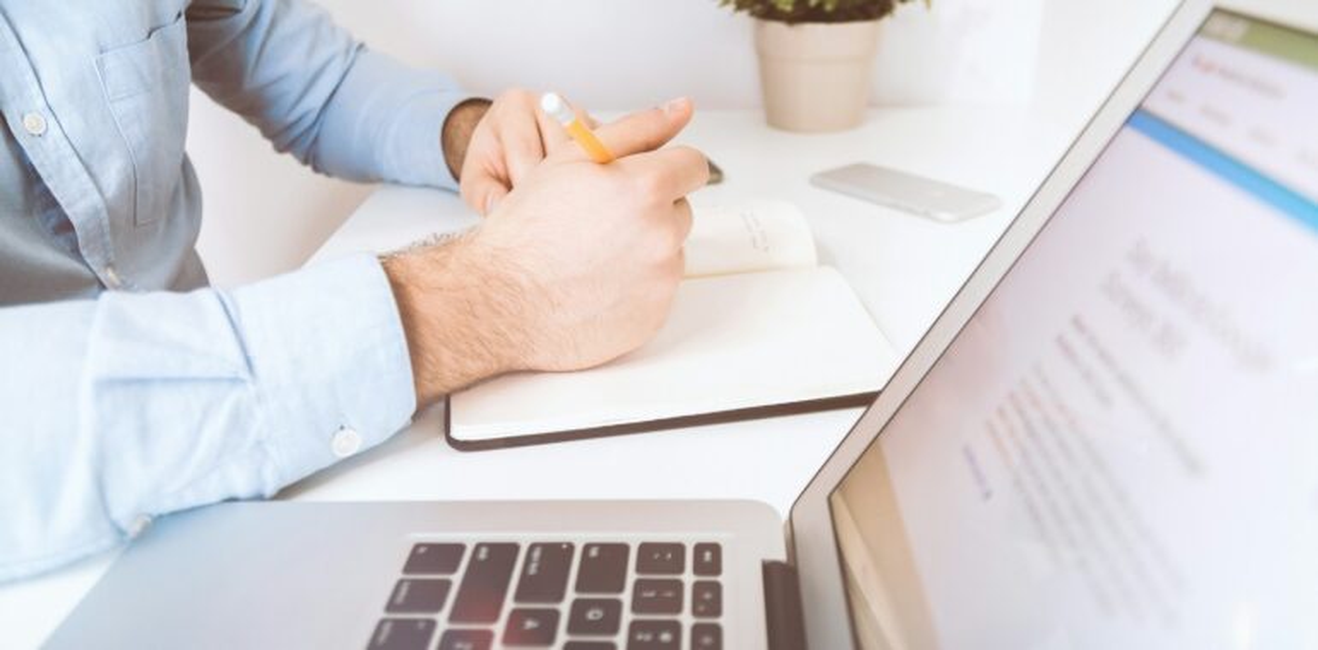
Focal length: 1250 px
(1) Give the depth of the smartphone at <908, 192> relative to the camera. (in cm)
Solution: 76.1 cm
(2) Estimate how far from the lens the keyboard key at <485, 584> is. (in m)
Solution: 0.413 m
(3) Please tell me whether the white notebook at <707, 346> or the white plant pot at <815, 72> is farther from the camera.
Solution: The white plant pot
